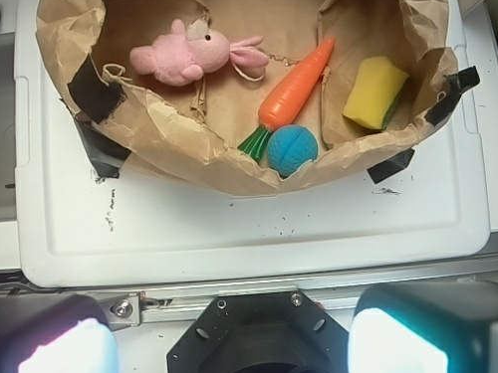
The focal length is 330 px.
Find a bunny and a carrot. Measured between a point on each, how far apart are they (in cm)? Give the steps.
Bunny: pixel (179, 56), depth ≈ 24.3 cm
Carrot: pixel (281, 105), depth ≈ 25.4 cm
Difference across the image ≈ 8.5 cm
Depth difference = 25.4 - 24.3 = 1.1 cm
Straight-line distance = sqrt(difference across the image^2 + depth difference^2) = sqrt(8.5^2 + 1.1^2) = 8.6 cm
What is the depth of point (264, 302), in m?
0.239
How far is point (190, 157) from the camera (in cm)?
15.9
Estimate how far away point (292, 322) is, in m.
0.232
